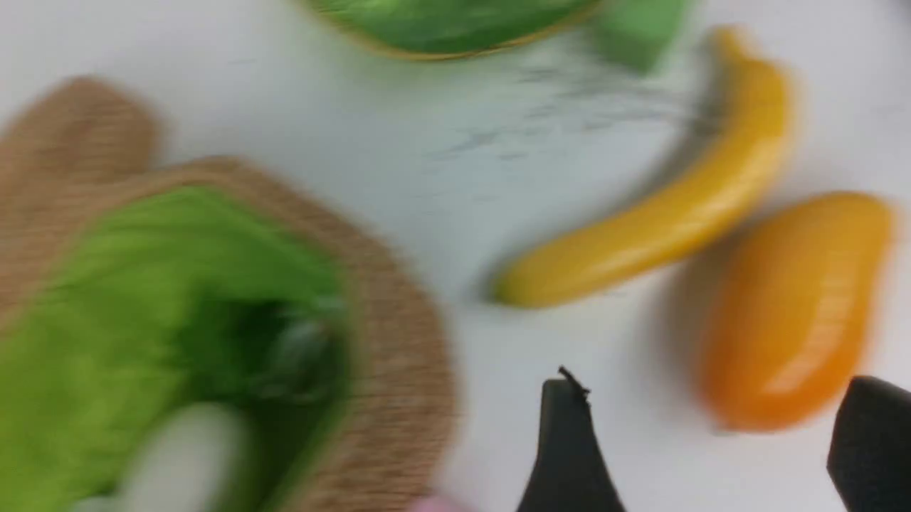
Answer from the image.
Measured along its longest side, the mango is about 0.11 m.
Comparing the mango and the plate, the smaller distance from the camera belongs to the mango.
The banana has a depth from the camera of 0.31 m.
